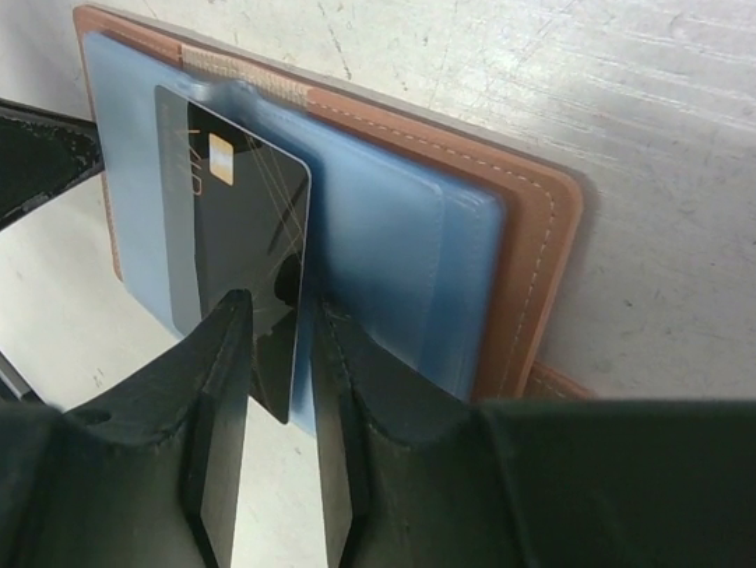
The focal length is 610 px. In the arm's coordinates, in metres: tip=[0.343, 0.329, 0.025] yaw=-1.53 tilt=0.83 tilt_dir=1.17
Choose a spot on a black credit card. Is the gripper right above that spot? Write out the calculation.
Black credit card: pixel (242, 211)
Going straight down, the gripper lands at: (288, 300)
Offset right in the image ≈ -0.017 m
Offset up in the image ≈ 0.018 m
Image right, in the arm's axes = (cos(yaw), sin(yaw)) = (cos(-1.53), sin(-1.53)) = (0.041, -0.999)
Image up, in the arm's axes = (-sin(yaw), cos(yaw)) = (0.999, 0.041)
Move = offset right * image right + offset up * image up = -0.017 * (0.041, -0.999) + 0.018 * (0.999, 0.041) = (0.017, 0.018) m
New position = tip + move = (0.343, 0.329) + (0.017, 0.018) = (0.360, 0.347) m
Distance to move = sqrt(0.017^2 + 0.018^2) = 0.025 m
Lined up (within 0.02 m)? 0.025 >= 0.02, so no
